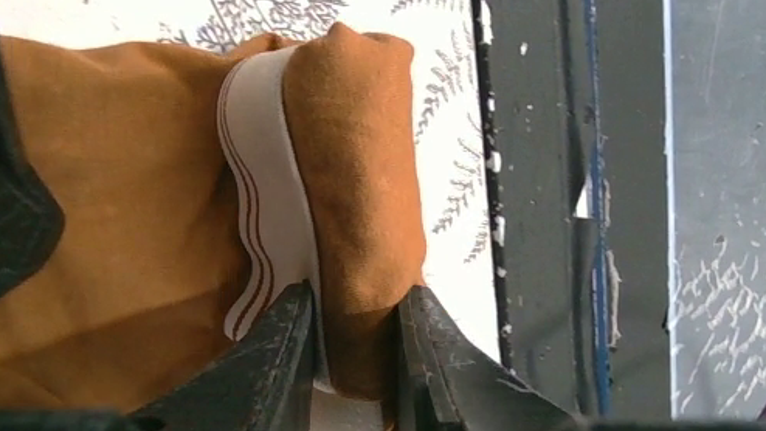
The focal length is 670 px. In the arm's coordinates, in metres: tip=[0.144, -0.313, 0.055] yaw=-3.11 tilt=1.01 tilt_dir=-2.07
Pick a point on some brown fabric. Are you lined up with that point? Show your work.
Brown fabric: at (103, 334)
Spot straight below the gripper: (265, 279)
Error right in the picture ≈ -0.046 m
Error up in the picture ≈ -0.008 m
Picture right, in the arm's axes = (cos(yaw), sin(yaw)) = (cos(-3.11), sin(-3.11)) = (-1.000, -0.032)
Picture up, in the arm's axes = (-sin(yaw), cos(yaw)) = (0.032, -1.000)
Move = error right × picture right + error up × picture up = -0.046 × (-1.000, -0.032) + (-0.008) × (0.032, -1.000) = (0.046, 0.009) m
New position = tip + move = (0.144, -0.313) + (0.046, 0.009) = (0.190, -0.304) m
Distance to move = √(0.046² + 0.009²) = 0.047 m
Lined up (within 0.02 m)? 0.047 ≥ 0.02, so no
